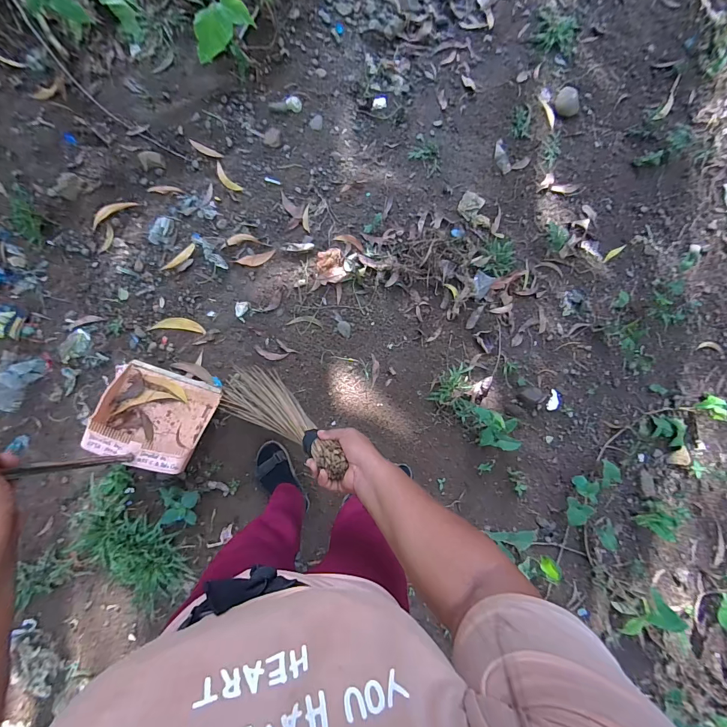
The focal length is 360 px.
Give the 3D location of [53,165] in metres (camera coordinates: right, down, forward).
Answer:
(-0.948, -0.607, 1.110)

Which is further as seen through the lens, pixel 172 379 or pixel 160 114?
pixel 160 114

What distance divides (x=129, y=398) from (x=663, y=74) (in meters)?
2.278

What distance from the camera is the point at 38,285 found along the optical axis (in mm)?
1121

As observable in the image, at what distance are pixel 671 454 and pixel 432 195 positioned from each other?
1341mm

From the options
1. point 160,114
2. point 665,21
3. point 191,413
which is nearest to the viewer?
point 191,413

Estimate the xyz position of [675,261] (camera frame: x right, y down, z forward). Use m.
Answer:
(1.232, -0.404, 1.431)

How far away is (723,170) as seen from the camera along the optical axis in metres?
1.479

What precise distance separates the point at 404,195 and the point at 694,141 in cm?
122.9

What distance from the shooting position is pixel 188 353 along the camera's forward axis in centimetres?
116.0

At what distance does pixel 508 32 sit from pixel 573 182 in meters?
0.619

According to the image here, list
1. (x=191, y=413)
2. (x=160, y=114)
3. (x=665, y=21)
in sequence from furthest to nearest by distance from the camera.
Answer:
(x=665, y=21)
(x=160, y=114)
(x=191, y=413)

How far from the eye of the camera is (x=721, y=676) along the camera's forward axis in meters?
1.404

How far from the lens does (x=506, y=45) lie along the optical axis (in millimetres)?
1361

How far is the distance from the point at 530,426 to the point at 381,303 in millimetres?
681

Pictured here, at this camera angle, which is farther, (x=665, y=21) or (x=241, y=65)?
(x=665, y=21)

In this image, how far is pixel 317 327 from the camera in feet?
3.934

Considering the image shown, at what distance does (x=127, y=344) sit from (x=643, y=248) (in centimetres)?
187.7

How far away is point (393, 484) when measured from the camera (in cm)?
44.1

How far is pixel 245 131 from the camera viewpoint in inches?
48.66

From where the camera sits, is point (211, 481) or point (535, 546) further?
point (535, 546)

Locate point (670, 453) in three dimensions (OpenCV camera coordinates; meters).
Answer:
(1.187, 0.346, 1.400)

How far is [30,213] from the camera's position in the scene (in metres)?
1.079
